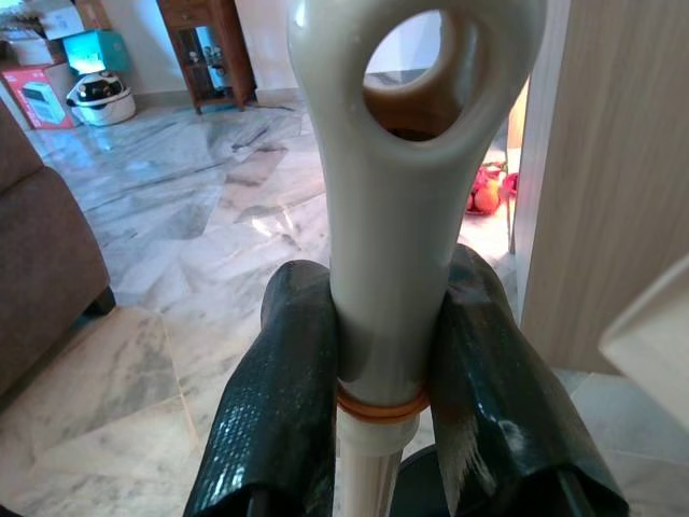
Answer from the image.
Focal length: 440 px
Question: closer one? the spot at 39,421 / the spot at 376,348
Answer: spot at 376,348

Question: closer one? the spot at 553,294 / the spot at 473,336
Answer: spot at 473,336

Question: closer one? the spot at 390,275 / the spot at 115,382
Answer: spot at 390,275

Question: The spot at 25,448 — depth, in inches? Just the number.
Answer: 39

Question: If you measured straight from the spot at 25,448 to the spot at 115,382 with a ruler, what would you get, in inches? Just the number.
Answer: 8

Question: Determine the distance from the spot at 39,421 to the spot at 376,348. (Unit: inches) Just the number.
Answer: 50

